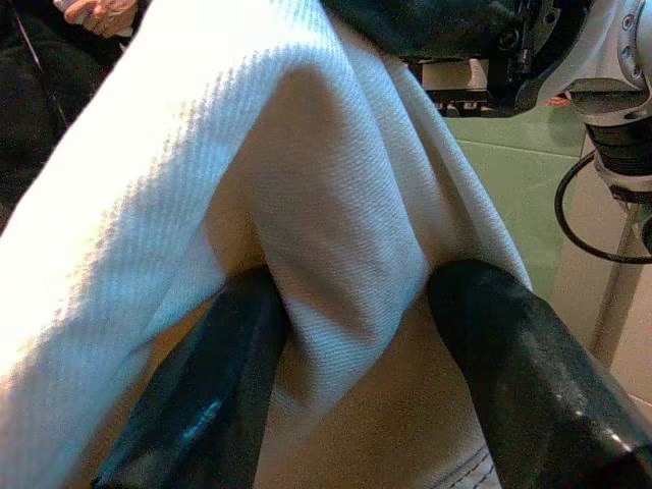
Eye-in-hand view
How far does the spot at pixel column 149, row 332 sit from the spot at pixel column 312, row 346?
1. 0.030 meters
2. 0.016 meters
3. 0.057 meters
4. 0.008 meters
1
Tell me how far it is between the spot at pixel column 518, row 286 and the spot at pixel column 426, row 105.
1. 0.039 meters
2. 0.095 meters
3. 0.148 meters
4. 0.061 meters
1
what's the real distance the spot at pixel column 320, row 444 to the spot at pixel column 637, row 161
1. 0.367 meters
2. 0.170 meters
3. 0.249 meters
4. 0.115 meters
3
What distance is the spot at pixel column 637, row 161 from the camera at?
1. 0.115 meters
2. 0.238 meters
2
